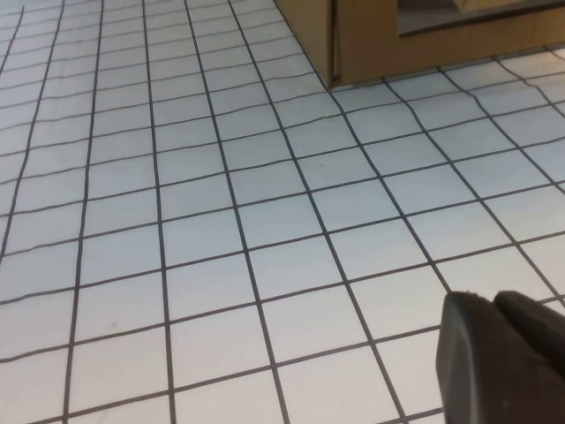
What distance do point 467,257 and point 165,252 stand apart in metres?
0.164

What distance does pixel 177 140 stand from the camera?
38.6 centimetres

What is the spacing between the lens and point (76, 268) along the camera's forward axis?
0.989 feet

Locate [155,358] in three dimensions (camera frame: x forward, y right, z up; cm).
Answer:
(25.2, -6.0, -6.6)

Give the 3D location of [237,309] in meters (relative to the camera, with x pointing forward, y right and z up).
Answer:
(0.268, -0.024, -0.046)

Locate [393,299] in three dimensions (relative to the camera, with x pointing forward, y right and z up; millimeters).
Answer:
(263, 53, -40)

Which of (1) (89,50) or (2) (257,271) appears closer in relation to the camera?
(2) (257,271)

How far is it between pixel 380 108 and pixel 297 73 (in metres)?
0.086

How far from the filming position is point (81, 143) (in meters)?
0.395

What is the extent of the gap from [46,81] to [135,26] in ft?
0.389

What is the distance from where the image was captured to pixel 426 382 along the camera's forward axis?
0.229 metres

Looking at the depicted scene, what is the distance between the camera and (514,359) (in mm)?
88

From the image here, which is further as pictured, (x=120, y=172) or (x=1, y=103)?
(x=1, y=103)

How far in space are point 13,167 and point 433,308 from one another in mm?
300

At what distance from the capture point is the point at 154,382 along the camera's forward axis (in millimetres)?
243

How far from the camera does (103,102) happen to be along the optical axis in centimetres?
43.7

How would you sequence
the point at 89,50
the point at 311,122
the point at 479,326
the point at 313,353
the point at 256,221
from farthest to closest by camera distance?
1. the point at 89,50
2. the point at 311,122
3. the point at 256,221
4. the point at 313,353
5. the point at 479,326

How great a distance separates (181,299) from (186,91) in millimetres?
217

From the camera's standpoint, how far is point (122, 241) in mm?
314

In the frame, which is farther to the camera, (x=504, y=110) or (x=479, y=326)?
(x=504, y=110)

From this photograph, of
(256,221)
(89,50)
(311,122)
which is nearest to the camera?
(256,221)

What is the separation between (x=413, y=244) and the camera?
289 mm

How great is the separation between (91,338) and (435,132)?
0.248m
